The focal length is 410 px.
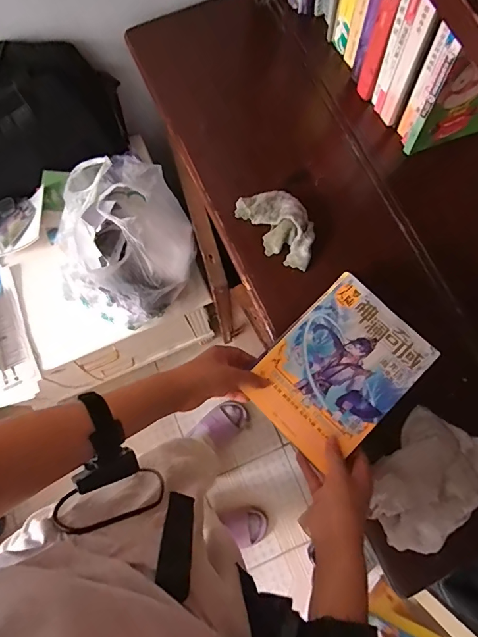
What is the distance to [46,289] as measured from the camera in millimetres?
912

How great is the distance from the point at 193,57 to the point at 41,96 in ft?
0.944

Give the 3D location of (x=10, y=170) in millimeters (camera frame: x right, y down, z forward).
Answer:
(-468, -303, 845)

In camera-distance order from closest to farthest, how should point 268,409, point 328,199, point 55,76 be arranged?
1. point 268,409
2. point 328,199
3. point 55,76

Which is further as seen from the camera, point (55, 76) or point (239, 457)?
point (239, 457)

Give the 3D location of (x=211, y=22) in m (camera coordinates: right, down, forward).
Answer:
(-0.051, -0.536, 0.746)

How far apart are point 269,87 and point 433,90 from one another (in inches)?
13.32

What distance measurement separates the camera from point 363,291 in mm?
591

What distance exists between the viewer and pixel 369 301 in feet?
1.931

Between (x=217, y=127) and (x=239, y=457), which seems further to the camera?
(x=239, y=457)

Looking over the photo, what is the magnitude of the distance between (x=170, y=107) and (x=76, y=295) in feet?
1.416

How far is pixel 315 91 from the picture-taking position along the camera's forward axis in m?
0.813

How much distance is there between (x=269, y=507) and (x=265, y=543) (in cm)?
10.3

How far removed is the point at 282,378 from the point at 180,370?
0.149 meters

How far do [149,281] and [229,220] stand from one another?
0.182 metres

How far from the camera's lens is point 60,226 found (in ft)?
2.701

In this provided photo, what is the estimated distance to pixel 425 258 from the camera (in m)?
0.650

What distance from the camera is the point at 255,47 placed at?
2.556 feet

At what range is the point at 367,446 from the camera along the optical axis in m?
0.594

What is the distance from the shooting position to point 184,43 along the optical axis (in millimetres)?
740

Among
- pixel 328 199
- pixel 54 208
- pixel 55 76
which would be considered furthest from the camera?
pixel 54 208

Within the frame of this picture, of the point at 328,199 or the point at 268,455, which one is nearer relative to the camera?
the point at 328,199

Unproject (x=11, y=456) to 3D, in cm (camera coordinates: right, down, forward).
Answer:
(-20.6, 12.5, 37.3)
